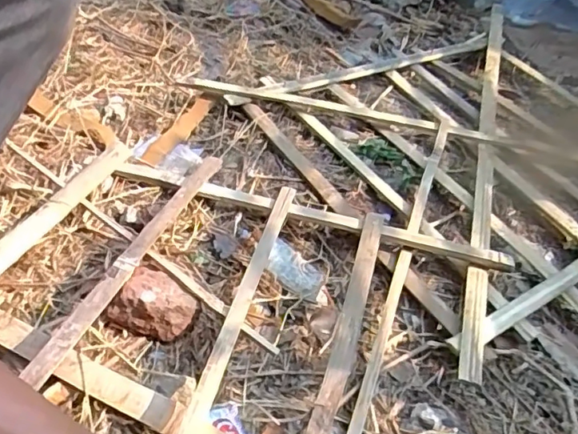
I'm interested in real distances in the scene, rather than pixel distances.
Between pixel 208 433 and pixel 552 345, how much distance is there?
37.5 centimetres

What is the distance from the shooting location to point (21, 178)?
1.929 ft

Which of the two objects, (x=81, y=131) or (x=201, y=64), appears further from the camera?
(x=201, y=64)

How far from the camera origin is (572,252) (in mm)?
665

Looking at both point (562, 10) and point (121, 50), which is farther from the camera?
point (562, 10)

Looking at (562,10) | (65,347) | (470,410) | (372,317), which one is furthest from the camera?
(562,10)

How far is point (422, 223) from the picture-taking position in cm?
63.5

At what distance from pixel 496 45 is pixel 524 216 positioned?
1.208 ft

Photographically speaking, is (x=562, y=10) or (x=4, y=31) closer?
(x=4, y=31)

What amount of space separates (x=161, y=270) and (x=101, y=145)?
0.744 ft

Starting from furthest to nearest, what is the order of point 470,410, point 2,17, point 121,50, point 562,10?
point 562,10 → point 121,50 → point 470,410 → point 2,17

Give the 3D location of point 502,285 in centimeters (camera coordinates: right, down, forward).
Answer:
(23.8, 7.7, 59.4)

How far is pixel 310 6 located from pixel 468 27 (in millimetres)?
311

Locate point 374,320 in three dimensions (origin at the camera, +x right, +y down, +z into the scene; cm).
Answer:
(8.9, 10.9, 55.2)

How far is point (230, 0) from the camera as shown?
1.02 metres

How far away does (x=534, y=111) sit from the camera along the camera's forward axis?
34.78 inches

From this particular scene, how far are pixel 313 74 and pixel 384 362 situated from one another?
1.579ft

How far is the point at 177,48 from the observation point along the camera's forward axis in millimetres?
863

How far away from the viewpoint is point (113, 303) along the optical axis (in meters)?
0.48

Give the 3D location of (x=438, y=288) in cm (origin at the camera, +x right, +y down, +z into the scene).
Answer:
(16.4, 7.9, 58.4)

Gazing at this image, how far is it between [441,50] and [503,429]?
65.1 cm

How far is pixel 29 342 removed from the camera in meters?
0.45

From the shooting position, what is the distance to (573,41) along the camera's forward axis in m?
1.04
